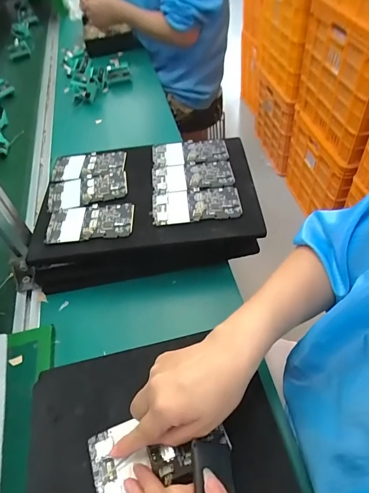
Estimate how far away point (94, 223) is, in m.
0.521
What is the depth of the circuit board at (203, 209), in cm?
52.9
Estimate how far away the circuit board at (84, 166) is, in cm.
62.2
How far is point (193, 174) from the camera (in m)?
0.576
